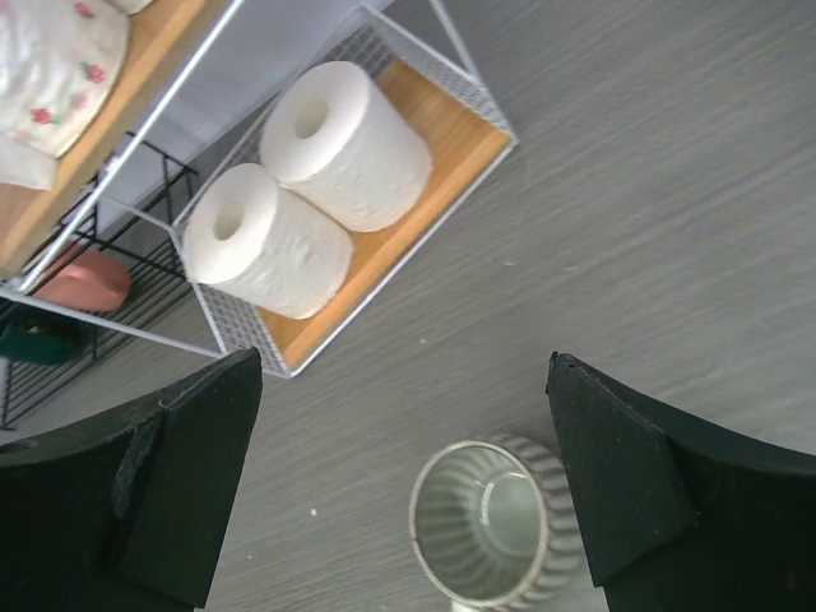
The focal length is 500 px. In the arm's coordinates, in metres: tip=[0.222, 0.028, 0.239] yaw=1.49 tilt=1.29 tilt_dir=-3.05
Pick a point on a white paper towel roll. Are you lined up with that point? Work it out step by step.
White paper towel roll: pixel (338, 145)
Spot straight below the gripper: (582, 439)
Gap right in the picture ≈ -0.124 m
Gap up in the picture ≈ 0.206 m
Picture right, in the arm's axes = (cos(yaw), sin(yaw)) = (cos(1.49), sin(1.49)) = (0.081, 0.997)
Picture up, in the arm's axes = (-sin(yaw), cos(yaw)) = (-0.997, 0.081)
Move = gap right × picture right + gap up × picture up = -0.124 × (0.081, 0.997) + 0.206 × (-0.997, 0.081) = (-0.215, -0.107) m
New position = tip + move = (0.222, 0.028) + (-0.215, -0.107) = (0.007, -0.079) m
Distance to move = √((-0.215)² + (-0.107)²) = 0.240 m
Lined up (within 0.02 m)? 0.240 ≥ 0.02, so no
